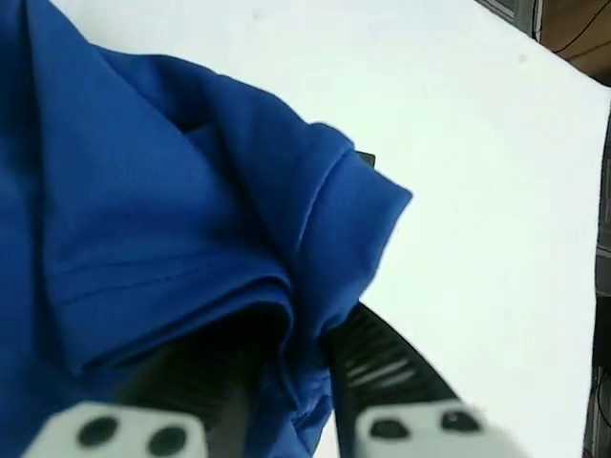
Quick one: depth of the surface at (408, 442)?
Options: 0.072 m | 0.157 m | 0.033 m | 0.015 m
0.072 m
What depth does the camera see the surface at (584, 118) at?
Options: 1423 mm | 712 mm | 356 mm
356 mm
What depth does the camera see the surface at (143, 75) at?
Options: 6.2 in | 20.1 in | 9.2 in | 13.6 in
6.2 in
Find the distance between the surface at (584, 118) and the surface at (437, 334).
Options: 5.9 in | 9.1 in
9.1 in
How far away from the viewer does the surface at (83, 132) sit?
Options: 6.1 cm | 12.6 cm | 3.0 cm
12.6 cm
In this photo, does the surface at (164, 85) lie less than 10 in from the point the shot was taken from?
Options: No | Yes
Yes
